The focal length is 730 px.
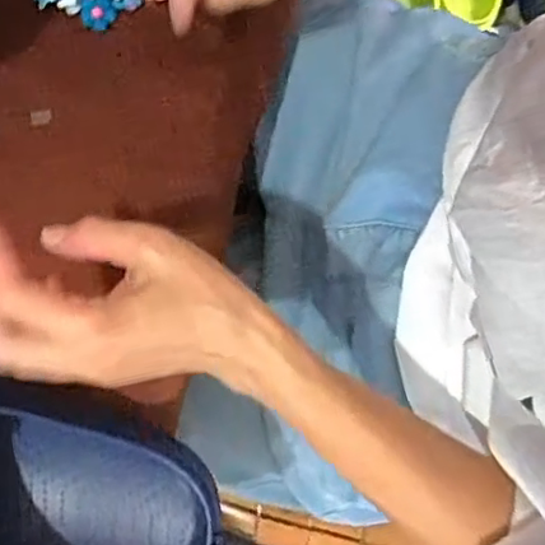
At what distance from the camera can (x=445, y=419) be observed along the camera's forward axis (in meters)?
0.49

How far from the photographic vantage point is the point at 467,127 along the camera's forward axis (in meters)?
0.49

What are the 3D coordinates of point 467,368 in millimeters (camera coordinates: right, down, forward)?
(111, 53, 456)

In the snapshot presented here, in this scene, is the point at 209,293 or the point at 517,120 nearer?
the point at 209,293

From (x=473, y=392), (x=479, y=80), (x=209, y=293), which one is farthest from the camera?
(x=479, y=80)

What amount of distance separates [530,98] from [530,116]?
0.01m

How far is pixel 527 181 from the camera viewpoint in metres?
0.35

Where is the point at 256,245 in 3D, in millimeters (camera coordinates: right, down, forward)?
(-15, -25, 622)

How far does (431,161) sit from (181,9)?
21.0 centimetres

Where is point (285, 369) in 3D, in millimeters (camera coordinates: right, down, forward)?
(5, 44, 360)

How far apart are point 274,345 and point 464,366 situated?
15.3cm

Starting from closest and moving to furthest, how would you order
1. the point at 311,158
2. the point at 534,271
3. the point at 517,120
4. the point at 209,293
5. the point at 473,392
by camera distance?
the point at 534,271, the point at 209,293, the point at 517,120, the point at 473,392, the point at 311,158

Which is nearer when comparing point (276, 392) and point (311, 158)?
point (276, 392)

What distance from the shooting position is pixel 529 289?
12.10 inches

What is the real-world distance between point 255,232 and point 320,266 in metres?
0.08

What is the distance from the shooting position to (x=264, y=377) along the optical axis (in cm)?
36.0

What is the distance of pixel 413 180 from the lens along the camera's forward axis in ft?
1.68

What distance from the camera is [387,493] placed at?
1.256 feet

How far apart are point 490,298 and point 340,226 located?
22.3cm

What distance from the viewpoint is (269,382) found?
0.36m

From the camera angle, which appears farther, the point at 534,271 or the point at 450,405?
the point at 450,405

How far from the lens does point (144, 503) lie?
438mm

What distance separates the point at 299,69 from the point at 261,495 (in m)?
0.36
